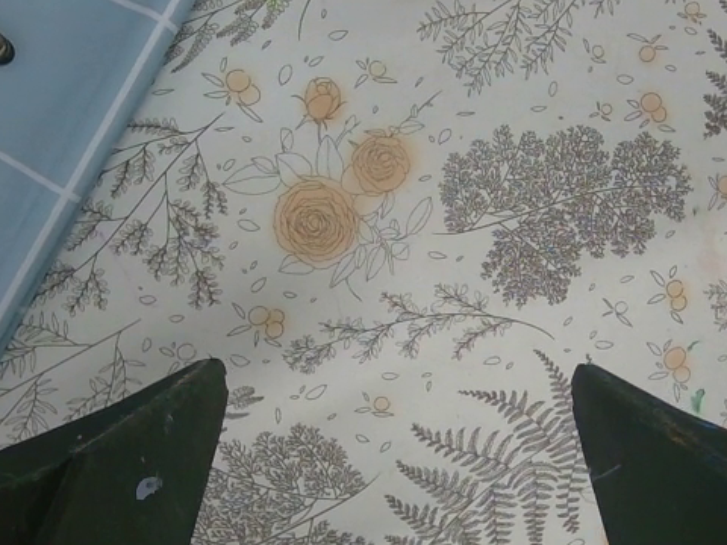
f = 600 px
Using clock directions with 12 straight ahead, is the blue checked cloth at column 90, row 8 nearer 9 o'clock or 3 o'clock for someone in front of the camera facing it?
3 o'clock
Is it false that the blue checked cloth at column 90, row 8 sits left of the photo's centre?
no
